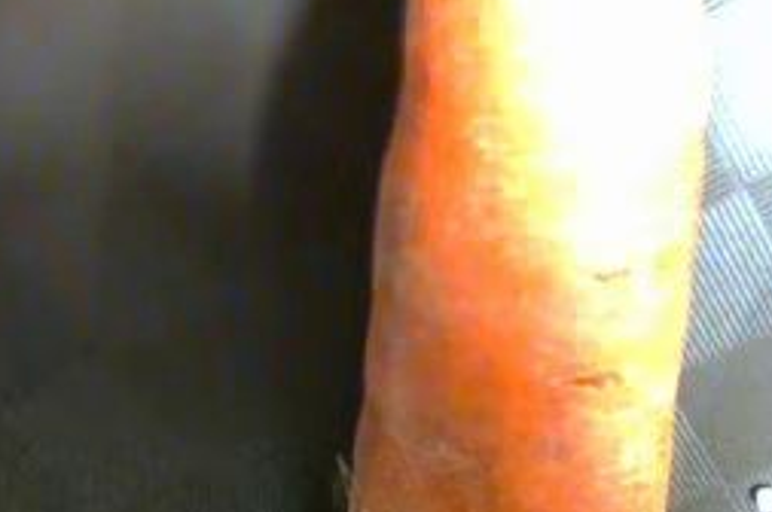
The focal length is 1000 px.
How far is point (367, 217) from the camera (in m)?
0.073
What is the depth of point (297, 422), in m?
0.083
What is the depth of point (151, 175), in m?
0.072
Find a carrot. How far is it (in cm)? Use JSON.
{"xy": [544, 160], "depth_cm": 5.8}
